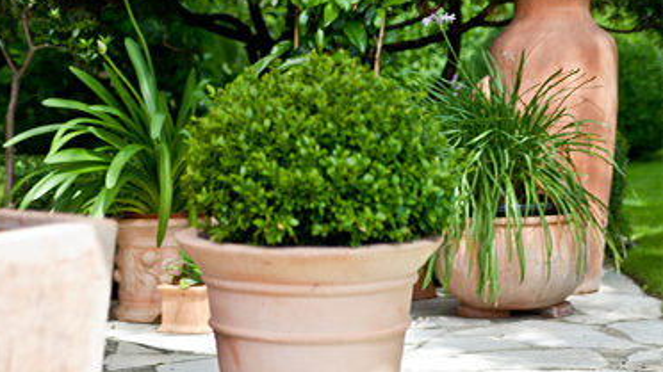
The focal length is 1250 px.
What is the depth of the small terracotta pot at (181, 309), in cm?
532.8
